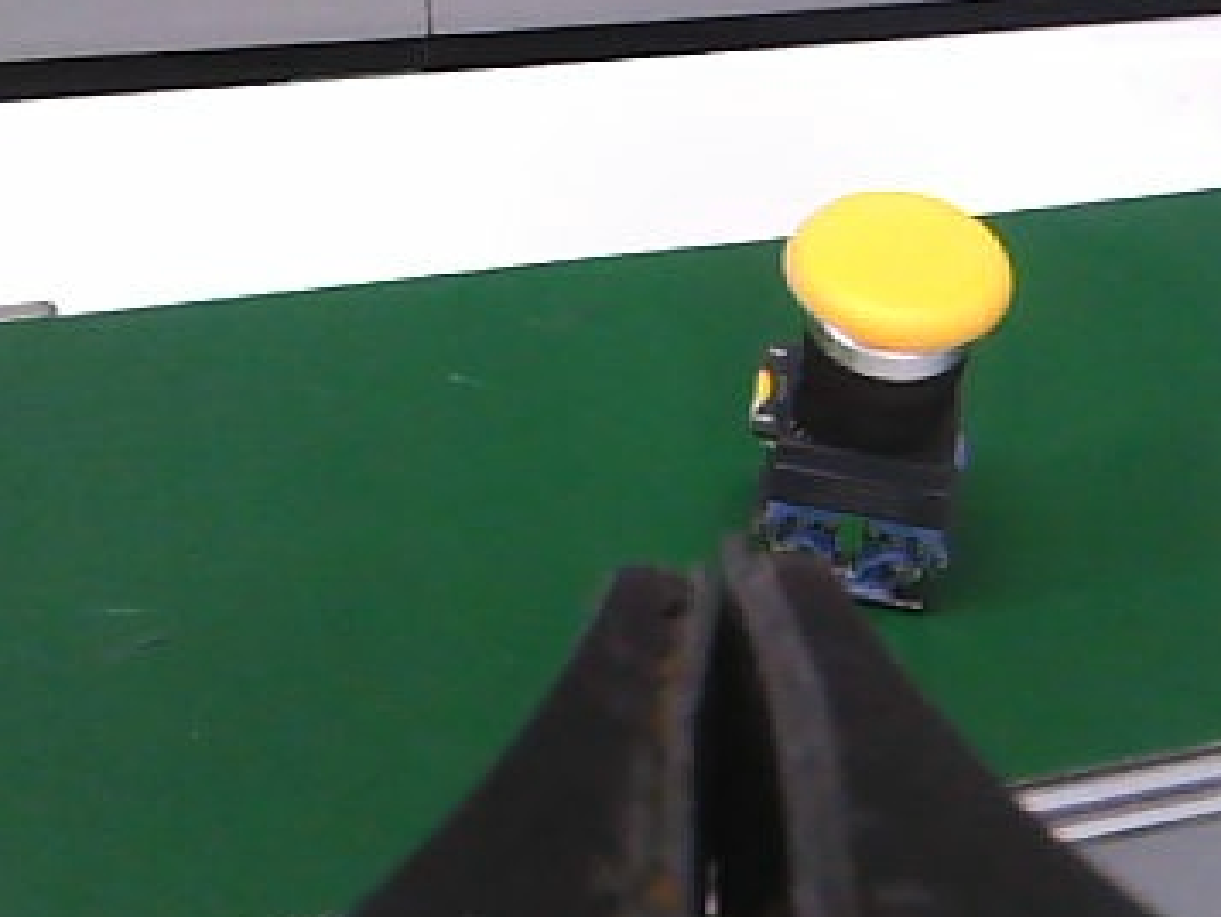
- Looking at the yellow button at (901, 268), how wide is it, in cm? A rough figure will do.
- Just about 4 centimeters.
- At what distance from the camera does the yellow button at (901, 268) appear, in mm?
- The camera is 288 millimeters from the yellow button at (901, 268).
